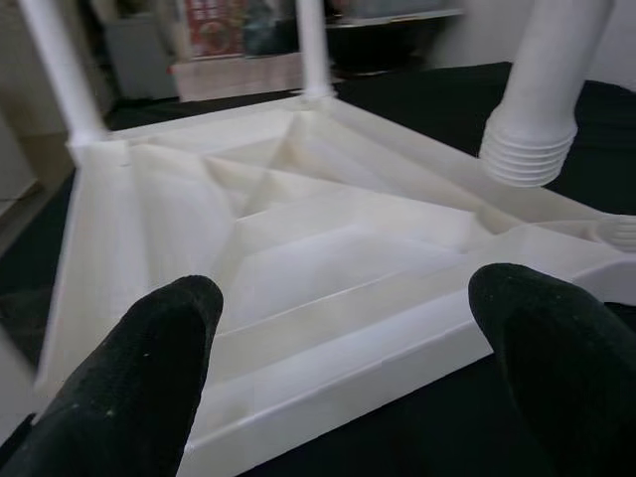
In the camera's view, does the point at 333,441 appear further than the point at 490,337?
Yes

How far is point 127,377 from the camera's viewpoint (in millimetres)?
61

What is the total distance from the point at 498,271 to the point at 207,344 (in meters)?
0.068

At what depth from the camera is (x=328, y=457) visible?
0.554ft

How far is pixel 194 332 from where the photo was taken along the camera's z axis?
0.084m

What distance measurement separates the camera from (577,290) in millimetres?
74

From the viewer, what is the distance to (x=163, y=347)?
7.0 centimetres

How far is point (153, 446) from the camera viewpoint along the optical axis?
0.065 meters

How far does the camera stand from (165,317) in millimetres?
73

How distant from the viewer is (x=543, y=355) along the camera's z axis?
2.89 inches

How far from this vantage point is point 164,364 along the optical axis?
2.76 inches

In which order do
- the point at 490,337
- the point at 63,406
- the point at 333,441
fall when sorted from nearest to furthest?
the point at 63,406 < the point at 490,337 < the point at 333,441

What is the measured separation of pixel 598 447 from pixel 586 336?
0.055 ft

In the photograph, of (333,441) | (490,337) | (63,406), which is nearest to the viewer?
(63,406)

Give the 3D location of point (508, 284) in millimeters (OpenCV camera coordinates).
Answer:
(39, 10, 85)

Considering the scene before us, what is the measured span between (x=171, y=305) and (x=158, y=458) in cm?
2.6

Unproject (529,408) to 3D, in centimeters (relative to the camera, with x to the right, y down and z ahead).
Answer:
(4.0, 3.3, 7.8)

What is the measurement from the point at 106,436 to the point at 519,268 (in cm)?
8.2

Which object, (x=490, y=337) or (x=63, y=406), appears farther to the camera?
(x=490, y=337)

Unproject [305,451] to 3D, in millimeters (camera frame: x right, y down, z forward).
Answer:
(-7, 91, 172)
